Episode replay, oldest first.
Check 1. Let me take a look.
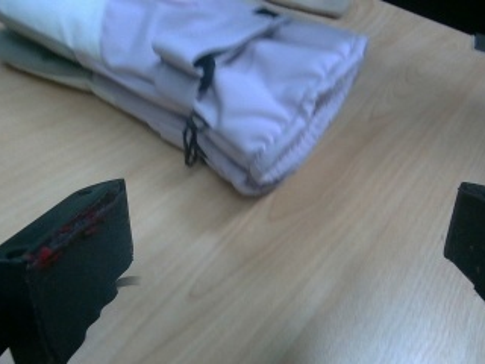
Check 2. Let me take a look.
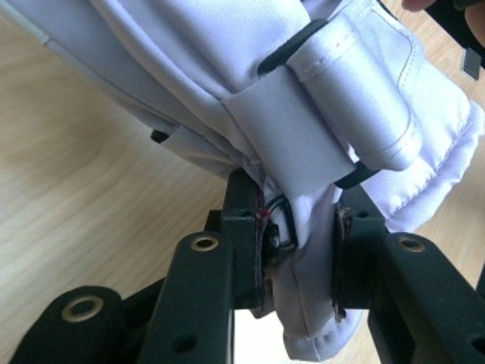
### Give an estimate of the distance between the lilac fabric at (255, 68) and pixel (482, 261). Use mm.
279 mm

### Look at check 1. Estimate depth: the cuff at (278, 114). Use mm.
159 mm

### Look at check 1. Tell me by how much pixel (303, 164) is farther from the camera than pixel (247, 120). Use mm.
54 mm

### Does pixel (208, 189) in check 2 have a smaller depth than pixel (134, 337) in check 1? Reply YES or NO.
NO

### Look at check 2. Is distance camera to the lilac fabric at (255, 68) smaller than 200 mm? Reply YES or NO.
YES

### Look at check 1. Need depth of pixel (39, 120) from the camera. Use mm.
221 mm

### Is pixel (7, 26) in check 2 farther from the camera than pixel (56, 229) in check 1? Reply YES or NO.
YES

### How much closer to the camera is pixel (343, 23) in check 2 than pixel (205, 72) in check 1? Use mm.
94 mm

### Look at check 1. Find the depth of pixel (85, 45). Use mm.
196 mm

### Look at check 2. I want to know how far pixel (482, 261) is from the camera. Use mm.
256 mm

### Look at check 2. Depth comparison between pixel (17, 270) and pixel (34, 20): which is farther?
Pixel (17, 270)

